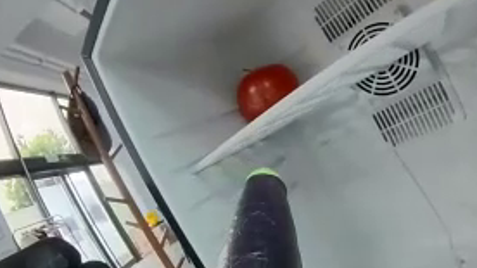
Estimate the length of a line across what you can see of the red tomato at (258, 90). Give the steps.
True span ≈ 7.6 cm
Opposite edges: (238, 105), (290, 67)
Span in pixels = sqrt((290 - 238)^2 + (105 - 67)^2) = 64 px
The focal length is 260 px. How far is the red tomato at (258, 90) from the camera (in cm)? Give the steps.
Distance = focal length * true span / span in pixels = 260 * 7.6 / 64 = 30.9 cm
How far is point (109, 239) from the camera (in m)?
4.580
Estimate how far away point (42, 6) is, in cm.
122.6
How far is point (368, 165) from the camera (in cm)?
31.7
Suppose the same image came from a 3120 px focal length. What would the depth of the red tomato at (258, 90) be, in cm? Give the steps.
Distance = focal length * true span / span in pixels = 3120 * 7.6 / 64 = 370.5 cm
